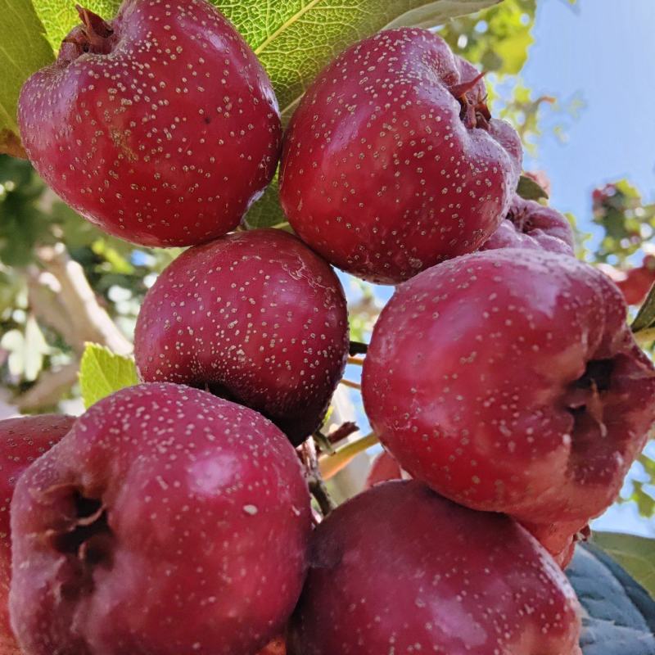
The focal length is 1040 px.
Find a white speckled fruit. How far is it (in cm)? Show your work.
Pixel: (398, 158)
Edge pixels: (359, 273), (437, 38)
Apparent span = sqrt((437 - 359)^2 + (273 - 38)^2) = 248 px
Real span ≈ 2.4 cm
Depth = focal length * real span / apparent span = 1040 * 2.4 / 248 = 10.1 cm
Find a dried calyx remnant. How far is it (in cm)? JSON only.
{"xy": [470, 106], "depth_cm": 10.3}
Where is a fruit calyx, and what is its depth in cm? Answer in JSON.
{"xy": [82, 539], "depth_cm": 8.5}
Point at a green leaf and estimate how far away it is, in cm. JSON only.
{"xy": [104, 373], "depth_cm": 13.8}
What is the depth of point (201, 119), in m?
0.10
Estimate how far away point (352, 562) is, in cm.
9.4
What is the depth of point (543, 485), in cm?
8.7
